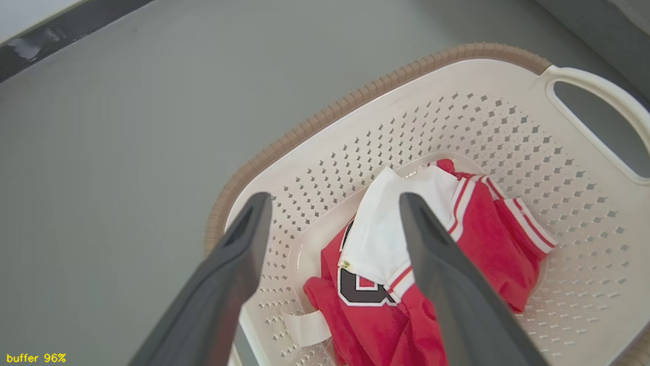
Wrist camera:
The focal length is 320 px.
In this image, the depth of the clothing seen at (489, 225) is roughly 32.2 cm.
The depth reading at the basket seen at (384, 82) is 24.4 cm.
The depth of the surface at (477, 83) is 27.3 cm.
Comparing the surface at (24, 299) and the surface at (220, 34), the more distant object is the surface at (220, 34).
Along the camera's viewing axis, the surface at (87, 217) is 41.6 cm out.
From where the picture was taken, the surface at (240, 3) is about 52.3 cm away.
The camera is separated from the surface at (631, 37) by 30.6 cm.
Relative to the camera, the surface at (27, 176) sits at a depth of 44.8 cm.
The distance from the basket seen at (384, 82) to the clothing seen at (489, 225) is 19.2 cm.
